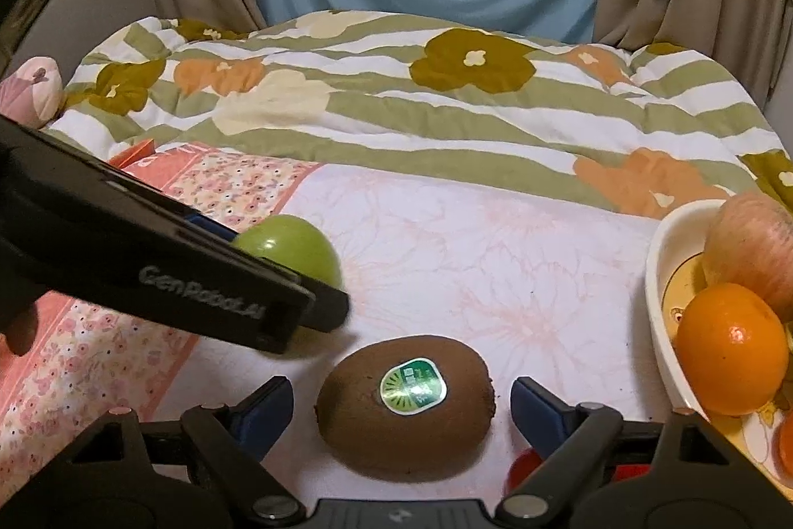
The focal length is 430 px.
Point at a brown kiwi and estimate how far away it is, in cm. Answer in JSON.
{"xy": [405, 414], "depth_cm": 13.2}
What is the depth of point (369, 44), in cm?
87.3
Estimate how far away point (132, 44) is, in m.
0.866
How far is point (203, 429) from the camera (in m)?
0.080
